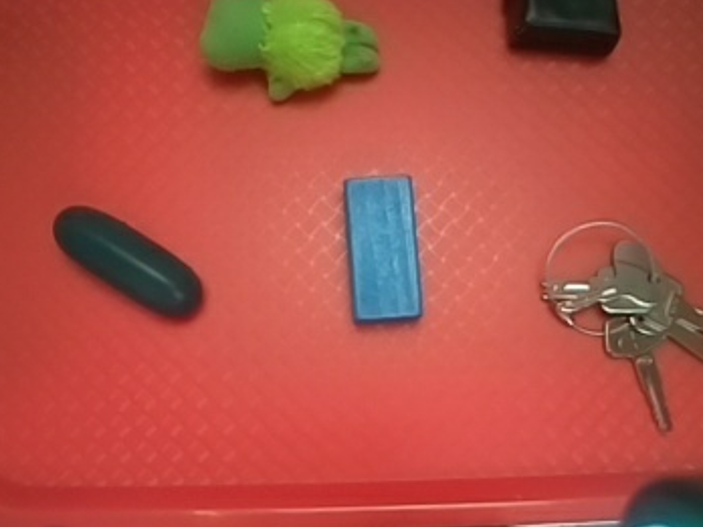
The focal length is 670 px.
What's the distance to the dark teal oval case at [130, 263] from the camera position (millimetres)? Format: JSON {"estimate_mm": 285}
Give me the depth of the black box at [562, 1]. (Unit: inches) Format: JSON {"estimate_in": 11.8}
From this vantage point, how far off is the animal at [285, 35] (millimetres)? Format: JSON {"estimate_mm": 293}
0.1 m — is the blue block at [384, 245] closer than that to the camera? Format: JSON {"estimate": false}
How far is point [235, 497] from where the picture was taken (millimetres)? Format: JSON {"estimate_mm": 273}
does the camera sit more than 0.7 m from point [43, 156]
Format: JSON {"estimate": false}
